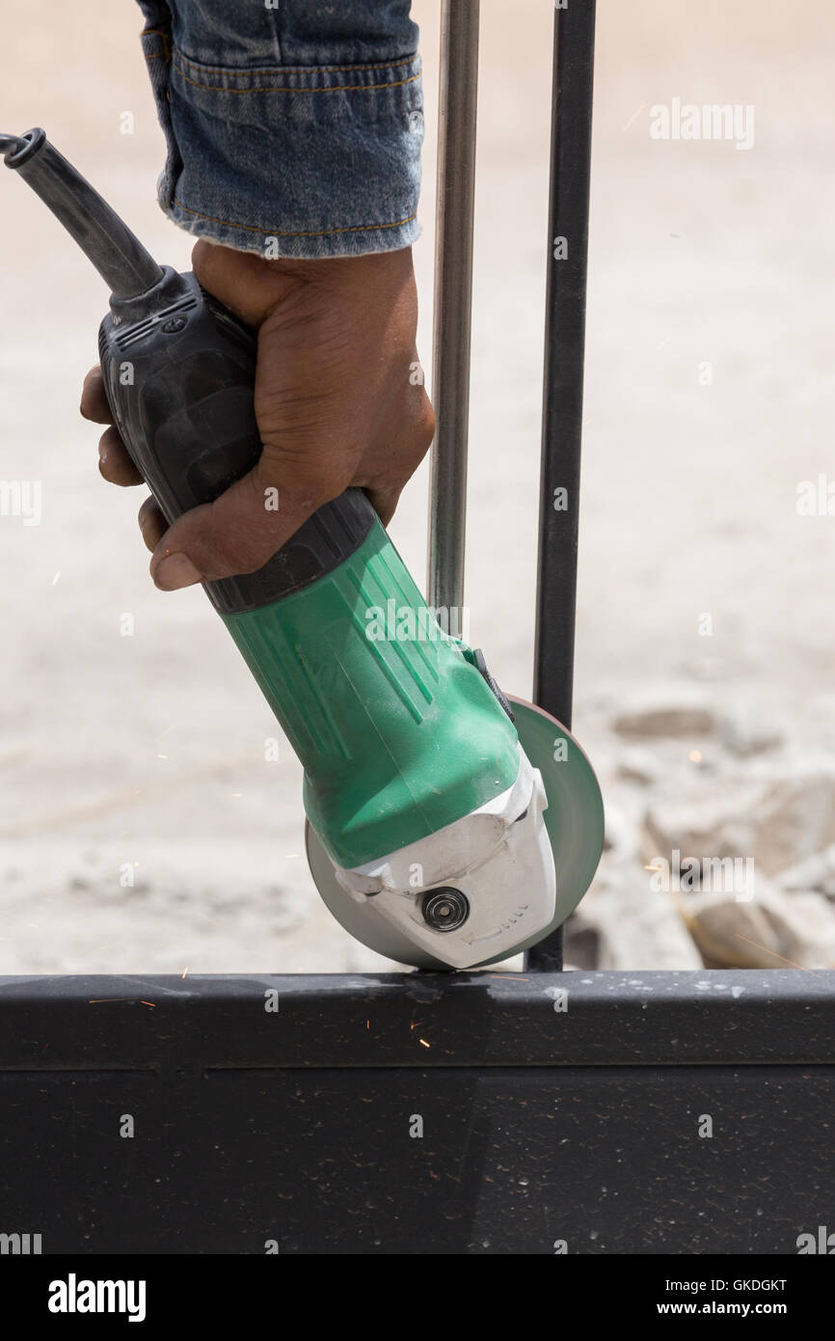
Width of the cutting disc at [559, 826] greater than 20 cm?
No.
